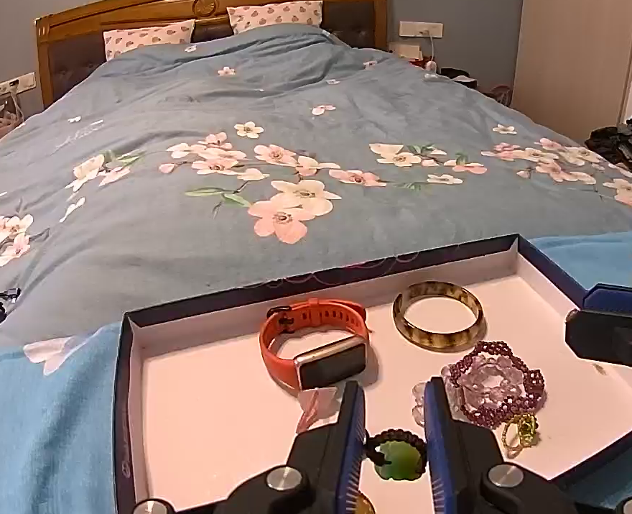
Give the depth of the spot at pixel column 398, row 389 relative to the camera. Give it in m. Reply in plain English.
0.242 m from the camera.
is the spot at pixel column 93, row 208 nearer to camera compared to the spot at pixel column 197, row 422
No.
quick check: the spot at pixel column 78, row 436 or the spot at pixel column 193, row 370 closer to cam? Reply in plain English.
That's the spot at pixel column 78, row 436.
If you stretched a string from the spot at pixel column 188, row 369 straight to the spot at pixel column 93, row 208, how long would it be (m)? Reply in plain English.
Just about 0.415 m.
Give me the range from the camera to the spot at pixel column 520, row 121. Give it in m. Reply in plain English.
1.024 m.
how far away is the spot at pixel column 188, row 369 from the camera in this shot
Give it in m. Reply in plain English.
It's about 0.263 m away.
